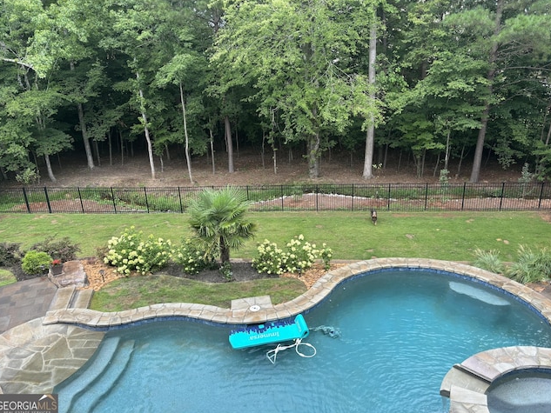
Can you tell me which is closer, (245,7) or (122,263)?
(122,263)

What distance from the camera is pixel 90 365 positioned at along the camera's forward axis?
6226 millimetres

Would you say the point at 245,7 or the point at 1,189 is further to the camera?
the point at 1,189

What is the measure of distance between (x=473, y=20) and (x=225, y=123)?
555 inches

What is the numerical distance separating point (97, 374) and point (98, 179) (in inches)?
729

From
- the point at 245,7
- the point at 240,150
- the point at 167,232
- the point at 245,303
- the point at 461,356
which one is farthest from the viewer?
the point at 240,150

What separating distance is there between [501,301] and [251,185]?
13.6 meters

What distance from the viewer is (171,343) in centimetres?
693

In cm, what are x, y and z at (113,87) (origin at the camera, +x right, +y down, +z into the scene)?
(-994, -732, 2188)

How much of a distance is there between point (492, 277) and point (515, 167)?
1715 cm

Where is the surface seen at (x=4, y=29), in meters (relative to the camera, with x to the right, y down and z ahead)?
(-13.41, -8.75, 17.63)

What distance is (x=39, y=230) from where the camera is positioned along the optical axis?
12.7 m

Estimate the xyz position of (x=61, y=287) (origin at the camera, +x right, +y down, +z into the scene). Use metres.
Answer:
(-5.11, 1.93, 8.51)

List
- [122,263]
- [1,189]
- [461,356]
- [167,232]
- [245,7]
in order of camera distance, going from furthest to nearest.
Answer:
[1,189] → [245,7] → [167,232] → [122,263] → [461,356]

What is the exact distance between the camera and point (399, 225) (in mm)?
12368

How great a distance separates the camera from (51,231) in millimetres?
12597

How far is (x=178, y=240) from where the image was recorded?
37.8 ft

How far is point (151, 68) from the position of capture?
2015cm

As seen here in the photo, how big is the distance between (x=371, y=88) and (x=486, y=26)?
16.3 feet

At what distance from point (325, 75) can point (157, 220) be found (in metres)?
10.1

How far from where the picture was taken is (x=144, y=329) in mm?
7278

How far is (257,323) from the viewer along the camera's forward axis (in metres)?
7.13

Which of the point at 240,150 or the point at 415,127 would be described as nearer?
the point at 415,127
